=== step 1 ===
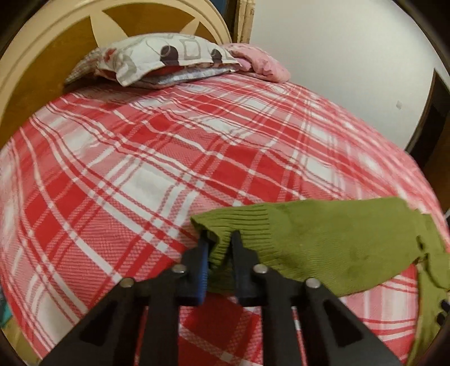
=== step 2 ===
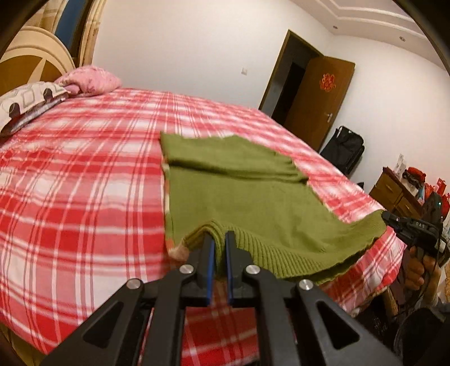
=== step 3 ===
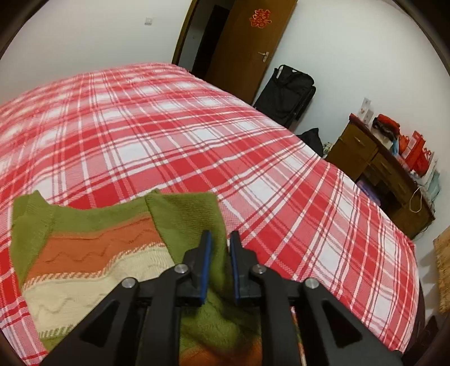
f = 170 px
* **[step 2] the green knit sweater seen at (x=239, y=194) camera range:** 13.4 in
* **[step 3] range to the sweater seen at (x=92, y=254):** 3.9 in
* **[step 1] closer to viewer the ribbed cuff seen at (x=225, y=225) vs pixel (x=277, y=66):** the ribbed cuff seen at (x=225, y=225)
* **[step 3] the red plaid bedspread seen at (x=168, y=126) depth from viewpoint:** 13.4 in
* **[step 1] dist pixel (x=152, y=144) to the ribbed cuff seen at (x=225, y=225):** 5.3 in
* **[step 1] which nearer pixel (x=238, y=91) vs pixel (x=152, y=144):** pixel (x=152, y=144)
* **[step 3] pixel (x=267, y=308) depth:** 2.1 in
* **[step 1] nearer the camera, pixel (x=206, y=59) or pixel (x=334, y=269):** pixel (x=334, y=269)
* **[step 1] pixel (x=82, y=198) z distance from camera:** 4.9 in
